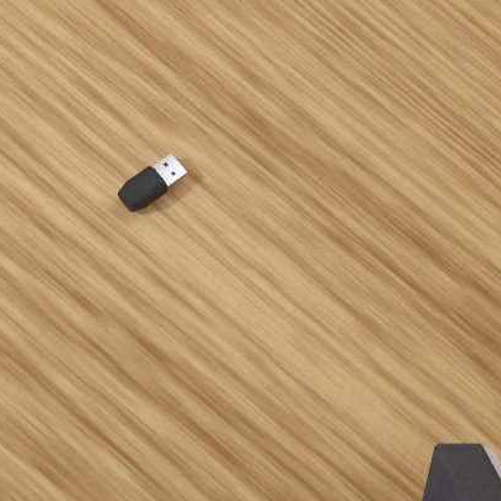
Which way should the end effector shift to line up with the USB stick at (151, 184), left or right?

left

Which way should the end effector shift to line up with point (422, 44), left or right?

right

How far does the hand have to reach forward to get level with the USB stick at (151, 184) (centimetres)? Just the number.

15.8

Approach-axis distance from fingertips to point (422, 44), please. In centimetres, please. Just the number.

25.9

